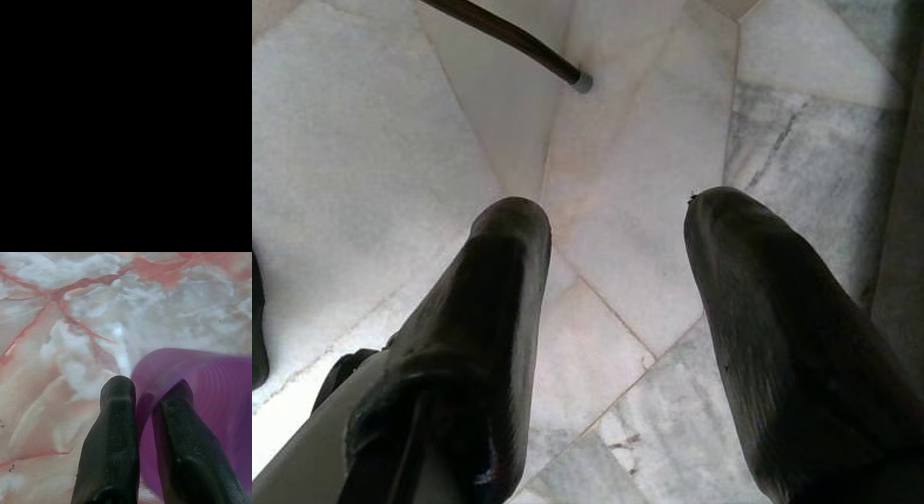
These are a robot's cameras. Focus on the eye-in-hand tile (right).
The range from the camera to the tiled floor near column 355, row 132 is 0.592 m.
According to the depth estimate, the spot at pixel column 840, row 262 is 0.707 m from the camera.
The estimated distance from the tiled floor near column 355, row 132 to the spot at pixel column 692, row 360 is 0.546 m.
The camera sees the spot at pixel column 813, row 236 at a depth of 0.695 m.
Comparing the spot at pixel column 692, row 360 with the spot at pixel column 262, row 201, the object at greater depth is the spot at pixel column 692, row 360.
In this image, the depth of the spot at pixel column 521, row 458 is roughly 0.085 m.
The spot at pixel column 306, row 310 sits 0.596 m from the camera.
